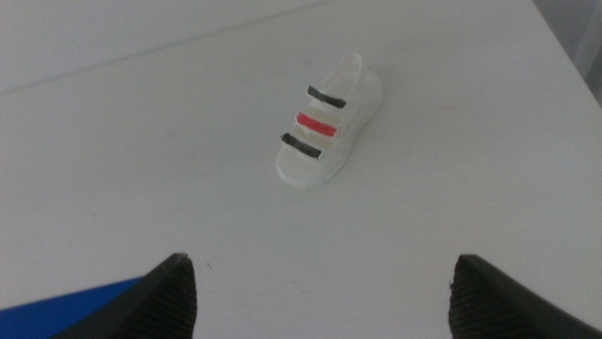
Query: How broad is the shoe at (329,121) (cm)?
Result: 5.3cm.
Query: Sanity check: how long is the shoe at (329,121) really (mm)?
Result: 126mm.
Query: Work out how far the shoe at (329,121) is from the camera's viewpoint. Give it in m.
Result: 0.348m.
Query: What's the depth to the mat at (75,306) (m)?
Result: 0.361m.
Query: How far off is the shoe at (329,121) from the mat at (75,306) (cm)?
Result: 26.5cm.
